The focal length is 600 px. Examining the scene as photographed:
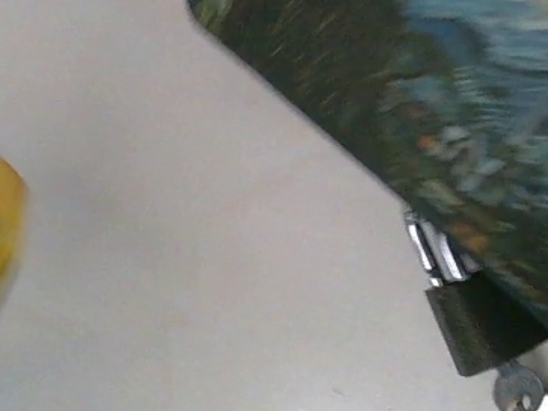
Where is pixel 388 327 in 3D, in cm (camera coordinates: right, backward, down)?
(4.1, -20.8, 4.3)

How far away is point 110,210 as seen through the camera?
0.928ft

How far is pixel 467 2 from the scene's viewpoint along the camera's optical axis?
0.124m

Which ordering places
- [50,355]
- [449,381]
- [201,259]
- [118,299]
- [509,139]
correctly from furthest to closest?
1. [50,355]
2. [118,299]
3. [201,259]
4. [449,381]
5. [509,139]

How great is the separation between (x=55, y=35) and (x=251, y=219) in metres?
0.150

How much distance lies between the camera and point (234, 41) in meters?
0.156

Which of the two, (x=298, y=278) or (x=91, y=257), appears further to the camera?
(x=91, y=257)

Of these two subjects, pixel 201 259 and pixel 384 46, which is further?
pixel 201 259

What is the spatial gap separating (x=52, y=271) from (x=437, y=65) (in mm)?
238

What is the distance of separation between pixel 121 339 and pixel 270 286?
0.087 metres

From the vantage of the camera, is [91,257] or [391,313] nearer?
[391,313]

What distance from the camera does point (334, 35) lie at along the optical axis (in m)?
0.141

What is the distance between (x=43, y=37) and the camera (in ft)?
1.022

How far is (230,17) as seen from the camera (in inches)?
6.17

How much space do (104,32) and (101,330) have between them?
0.141 meters

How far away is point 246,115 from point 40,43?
0.137m

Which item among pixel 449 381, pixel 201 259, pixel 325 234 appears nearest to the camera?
pixel 449 381

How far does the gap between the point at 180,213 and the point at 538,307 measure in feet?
0.571

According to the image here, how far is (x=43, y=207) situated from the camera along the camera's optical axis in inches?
12.17

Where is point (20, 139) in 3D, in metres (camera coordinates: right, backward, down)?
(-0.133, -0.320, -0.034)

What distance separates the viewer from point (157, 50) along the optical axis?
0.886 feet

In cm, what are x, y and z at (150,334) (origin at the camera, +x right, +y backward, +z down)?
(-5.6, -26.8, 5.8)

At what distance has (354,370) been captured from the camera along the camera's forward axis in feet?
0.704
